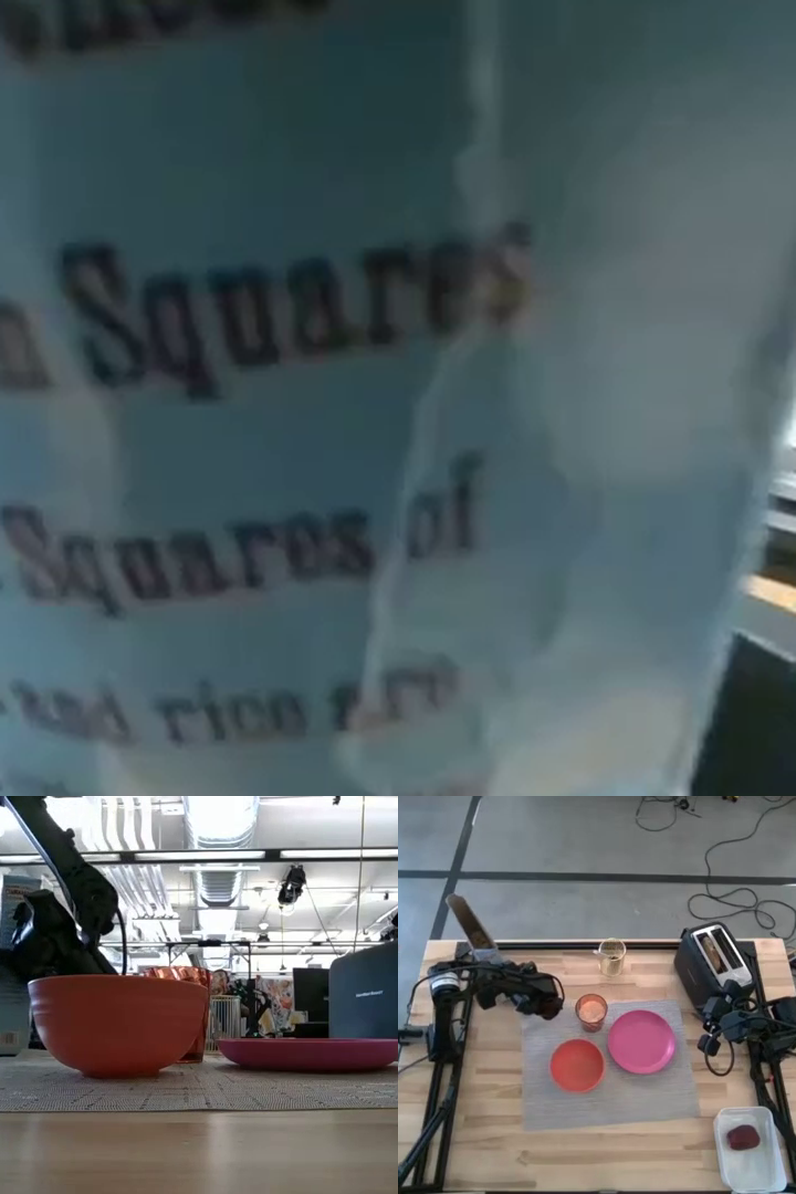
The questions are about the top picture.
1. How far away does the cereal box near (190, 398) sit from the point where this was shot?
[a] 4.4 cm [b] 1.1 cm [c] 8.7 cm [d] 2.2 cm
a
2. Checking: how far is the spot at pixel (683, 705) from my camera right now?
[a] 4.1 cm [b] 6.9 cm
b
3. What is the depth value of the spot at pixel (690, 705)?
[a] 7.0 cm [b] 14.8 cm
a
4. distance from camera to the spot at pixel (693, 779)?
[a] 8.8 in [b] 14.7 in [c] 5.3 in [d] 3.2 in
d
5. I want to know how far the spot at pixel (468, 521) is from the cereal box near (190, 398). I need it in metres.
0.020 m
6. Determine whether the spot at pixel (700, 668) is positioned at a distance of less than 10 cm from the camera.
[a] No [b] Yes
b
